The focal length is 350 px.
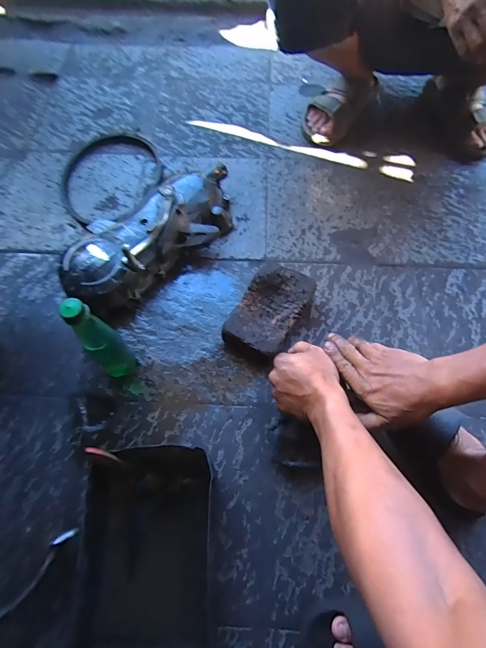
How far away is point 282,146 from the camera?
2.907 feet

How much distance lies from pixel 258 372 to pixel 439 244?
0.472m

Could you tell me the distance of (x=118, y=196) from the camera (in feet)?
2.623

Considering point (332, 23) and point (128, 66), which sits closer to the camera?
point (332, 23)

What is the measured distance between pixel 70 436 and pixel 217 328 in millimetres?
306

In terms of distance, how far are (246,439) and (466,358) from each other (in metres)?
0.344

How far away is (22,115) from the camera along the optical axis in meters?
0.905

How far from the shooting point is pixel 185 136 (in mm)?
881

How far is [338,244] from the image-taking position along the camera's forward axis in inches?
29.25

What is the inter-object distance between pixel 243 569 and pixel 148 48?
1.320 m

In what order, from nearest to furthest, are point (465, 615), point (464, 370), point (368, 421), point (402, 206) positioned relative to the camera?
point (465, 615)
point (464, 370)
point (368, 421)
point (402, 206)

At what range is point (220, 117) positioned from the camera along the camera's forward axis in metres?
0.906

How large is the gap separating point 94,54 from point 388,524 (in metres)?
1.308

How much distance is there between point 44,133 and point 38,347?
1.899ft

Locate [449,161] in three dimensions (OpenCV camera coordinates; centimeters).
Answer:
(48.4, -38.0, 82.8)

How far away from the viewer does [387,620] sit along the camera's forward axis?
23.5 centimetres

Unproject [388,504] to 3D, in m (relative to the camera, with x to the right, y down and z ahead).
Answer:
(0.122, 0.151, 0.297)

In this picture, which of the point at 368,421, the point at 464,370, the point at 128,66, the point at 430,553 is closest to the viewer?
the point at 430,553

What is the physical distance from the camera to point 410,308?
2.232 feet

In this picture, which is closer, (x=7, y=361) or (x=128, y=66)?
(x=7, y=361)

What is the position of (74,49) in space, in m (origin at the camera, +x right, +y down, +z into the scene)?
(-0.496, -0.808, 1.041)

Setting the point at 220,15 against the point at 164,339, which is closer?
the point at 164,339

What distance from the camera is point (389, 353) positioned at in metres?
0.481
